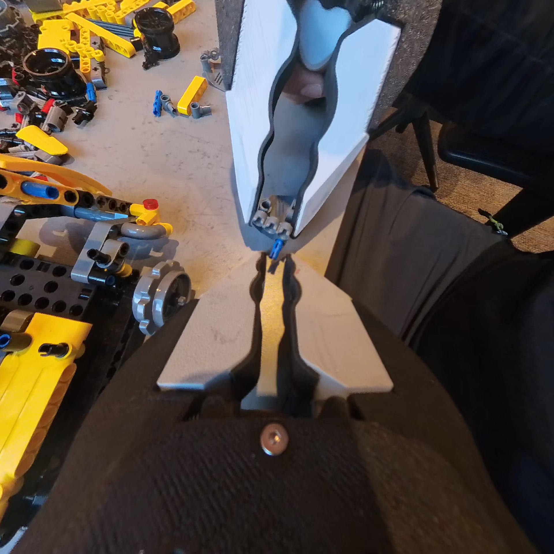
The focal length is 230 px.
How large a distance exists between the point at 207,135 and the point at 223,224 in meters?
0.081

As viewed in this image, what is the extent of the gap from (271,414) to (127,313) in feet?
0.305

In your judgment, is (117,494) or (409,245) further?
(409,245)

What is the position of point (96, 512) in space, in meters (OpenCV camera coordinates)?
(-0.031, 0.041, 0.041)

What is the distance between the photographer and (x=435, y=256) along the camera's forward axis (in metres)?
0.257

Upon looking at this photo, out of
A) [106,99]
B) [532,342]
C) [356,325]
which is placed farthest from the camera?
[106,99]

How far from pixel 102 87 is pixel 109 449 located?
263 millimetres

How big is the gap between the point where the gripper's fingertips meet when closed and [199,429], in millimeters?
113

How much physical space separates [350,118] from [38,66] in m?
0.238

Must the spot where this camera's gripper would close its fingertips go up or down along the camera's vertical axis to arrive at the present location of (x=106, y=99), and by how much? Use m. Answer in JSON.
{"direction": "up", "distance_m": 0.130}

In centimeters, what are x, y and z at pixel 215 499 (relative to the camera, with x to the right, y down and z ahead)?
(-1.1, 4.0, 4.2)

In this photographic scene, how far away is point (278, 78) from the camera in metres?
0.108

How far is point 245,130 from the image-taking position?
116 millimetres

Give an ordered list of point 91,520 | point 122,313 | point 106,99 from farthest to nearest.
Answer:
point 106,99
point 122,313
point 91,520

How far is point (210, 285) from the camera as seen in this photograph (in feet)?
0.488

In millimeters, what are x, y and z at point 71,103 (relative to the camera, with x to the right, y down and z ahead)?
(-161, -136, 182)

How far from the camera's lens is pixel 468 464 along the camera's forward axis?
0.162 feet

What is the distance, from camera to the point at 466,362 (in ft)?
0.575

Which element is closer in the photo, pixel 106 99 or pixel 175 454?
pixel 175 454

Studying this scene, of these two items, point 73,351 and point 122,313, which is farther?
point 122,313

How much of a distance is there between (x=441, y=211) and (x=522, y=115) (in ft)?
0.330

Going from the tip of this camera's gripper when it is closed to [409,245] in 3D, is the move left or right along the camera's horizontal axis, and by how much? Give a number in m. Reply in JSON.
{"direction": "right", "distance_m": 0.149}

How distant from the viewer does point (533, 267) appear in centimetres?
19.8

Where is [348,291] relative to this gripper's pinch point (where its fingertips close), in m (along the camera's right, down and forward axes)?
(0.076, 0.030, 0.094)

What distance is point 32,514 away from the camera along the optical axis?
0.306 feet

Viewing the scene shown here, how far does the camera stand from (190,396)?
0.062 m

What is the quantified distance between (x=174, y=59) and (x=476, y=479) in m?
0.316
